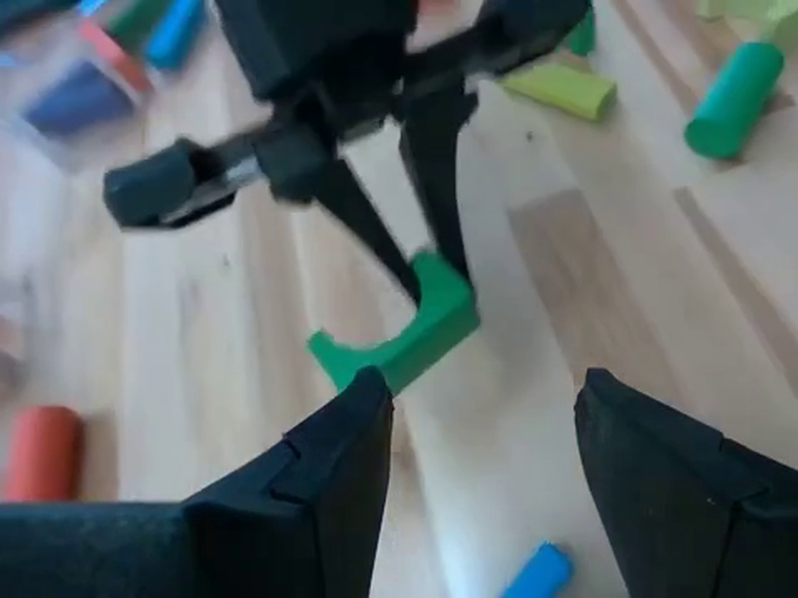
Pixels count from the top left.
### If the image is turned a quarter turn clockwise, does the green cylinder @ column 729, row 113 end up higher or lower than the green block @ column 403, row 356?
[A] higher [B] lower
B

### Which border of the frame, right or left, lies furthest from the green cylinder @ column 729, row 113?
[A] left [B] right
A

